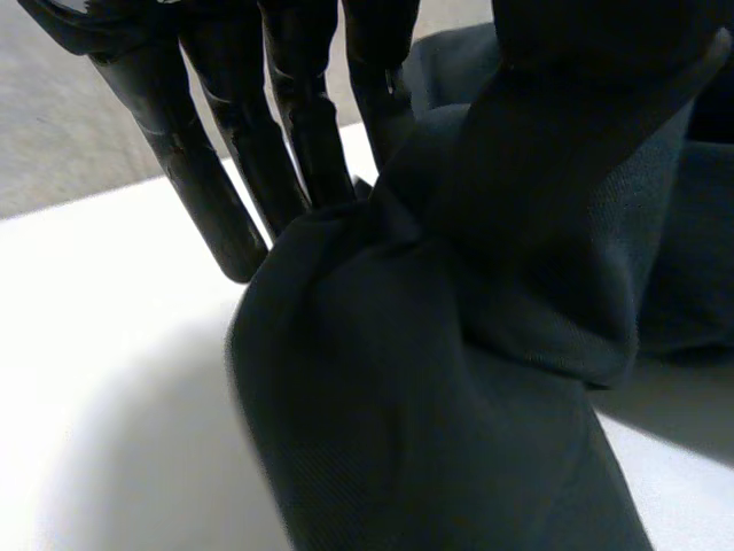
**Question:** In this picture, how far from the camera is the point at column 80, row 96?
**Answer:** 485 mm

**Question:** Check the photo: how much farther is the point at column 60, row 211 than the point at column 7, row 248?
**Answer:** 70 mm

**Question:** Depth reading at the point at column 82, row 183?
**Answer:** 505 mm

**Question:** Please report the distance between the lens and the point at column 62, row 219.
**Answer:** 452 mm

**Question:** The point at column 86, row 199 is less than 200 mm from camera, true?
**Answer:** Nope

**Question:** Estimate the distance from the camera to the point at column 101, row 123.
**Answer:** 504 mm

**Question:** How far is the point at column 60, row 211 located from the point at column 82, row 183?
**Answer:** 51 mm

